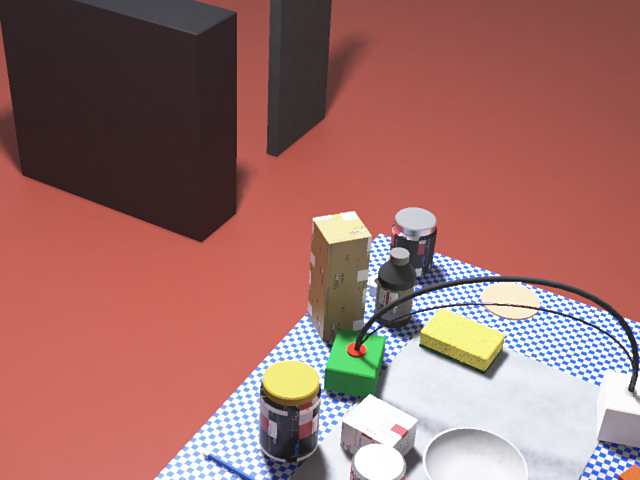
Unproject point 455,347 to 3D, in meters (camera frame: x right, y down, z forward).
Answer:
(0.206, 0.163, 1.504)

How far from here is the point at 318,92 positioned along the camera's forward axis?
3515 mm

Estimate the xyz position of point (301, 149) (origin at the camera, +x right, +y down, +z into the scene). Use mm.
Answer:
(-64, -315, 3443)

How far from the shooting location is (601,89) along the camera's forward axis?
155.95 inches

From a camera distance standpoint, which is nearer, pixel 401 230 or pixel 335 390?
pixel 335 390

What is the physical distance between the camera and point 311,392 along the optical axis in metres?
1.278

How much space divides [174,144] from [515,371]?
1549 millimetres

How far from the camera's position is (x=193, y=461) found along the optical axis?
1333mm

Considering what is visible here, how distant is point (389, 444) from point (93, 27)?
5.961ft

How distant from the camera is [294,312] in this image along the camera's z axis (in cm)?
270.4

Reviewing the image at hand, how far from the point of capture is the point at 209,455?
4.373ft

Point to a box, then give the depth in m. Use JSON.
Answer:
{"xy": [338, 274], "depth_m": 1.479}

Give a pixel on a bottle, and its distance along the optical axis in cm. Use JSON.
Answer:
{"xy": [394, 287], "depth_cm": 153.7}

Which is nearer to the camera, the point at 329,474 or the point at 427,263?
the point at 329,474

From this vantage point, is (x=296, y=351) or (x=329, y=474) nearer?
(x=329, y=474)

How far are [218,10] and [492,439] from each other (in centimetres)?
170.2

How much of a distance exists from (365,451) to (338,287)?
0.351 metres

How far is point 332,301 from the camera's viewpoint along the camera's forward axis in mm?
1505

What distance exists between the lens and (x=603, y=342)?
62.24 inches
